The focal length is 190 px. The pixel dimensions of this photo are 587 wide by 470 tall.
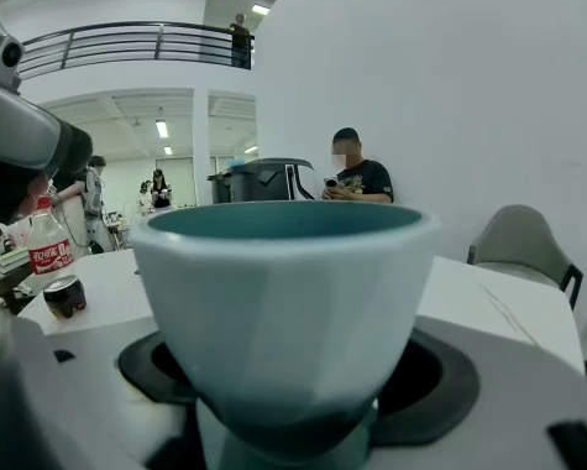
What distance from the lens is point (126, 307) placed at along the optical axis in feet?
0.62

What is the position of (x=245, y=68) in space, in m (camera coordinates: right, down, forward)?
(-0.829, -2.869, 2.462)

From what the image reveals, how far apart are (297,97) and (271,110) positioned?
0.62m

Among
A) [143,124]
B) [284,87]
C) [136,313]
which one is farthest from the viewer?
[143,124]

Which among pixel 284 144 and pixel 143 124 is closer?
pixel 284 144

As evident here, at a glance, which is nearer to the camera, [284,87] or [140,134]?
[284,87]

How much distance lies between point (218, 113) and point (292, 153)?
244.9cm

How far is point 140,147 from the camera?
344.8 cm

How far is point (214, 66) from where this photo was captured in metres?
2.04

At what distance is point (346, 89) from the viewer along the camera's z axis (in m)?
1.17

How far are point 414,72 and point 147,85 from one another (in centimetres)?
308.0

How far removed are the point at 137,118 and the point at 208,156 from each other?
223.1 centimetres

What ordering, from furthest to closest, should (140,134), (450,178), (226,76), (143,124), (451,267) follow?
(140,134) → (143,124) → (226,76) → (450,178) → (451,267)

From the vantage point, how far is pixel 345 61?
1085 mm

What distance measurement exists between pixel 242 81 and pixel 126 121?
254.5cm

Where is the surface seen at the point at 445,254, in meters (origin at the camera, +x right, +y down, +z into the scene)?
(0.851, 0.120, 0.885)

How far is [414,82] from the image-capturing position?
771 mm

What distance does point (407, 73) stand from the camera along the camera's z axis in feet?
2.57

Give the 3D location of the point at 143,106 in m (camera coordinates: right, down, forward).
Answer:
(-2.662, -2.228, 2.304)

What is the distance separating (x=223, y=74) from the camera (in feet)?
7.01

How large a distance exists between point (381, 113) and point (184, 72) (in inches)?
109.18

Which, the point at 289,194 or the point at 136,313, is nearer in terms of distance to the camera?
the point at 136,313

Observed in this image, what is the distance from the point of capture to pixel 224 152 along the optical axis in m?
4.36
